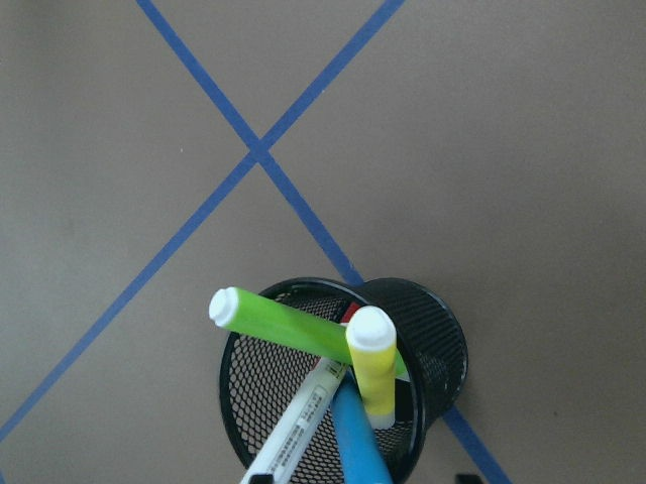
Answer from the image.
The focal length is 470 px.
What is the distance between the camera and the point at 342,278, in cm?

27.9 cm.

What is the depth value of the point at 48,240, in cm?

40.7 cm.

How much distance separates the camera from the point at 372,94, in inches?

10.8 in.

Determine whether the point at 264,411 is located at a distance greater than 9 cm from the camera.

Yes.

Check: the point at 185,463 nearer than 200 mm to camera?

No.

